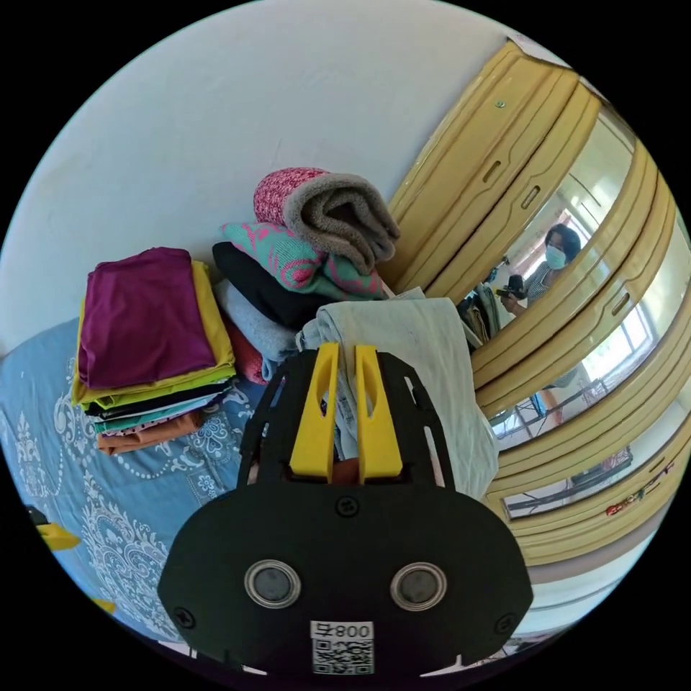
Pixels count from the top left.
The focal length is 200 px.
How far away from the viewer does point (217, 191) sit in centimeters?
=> 50.3
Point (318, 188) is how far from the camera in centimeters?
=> 30.3
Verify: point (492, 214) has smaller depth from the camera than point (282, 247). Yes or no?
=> no
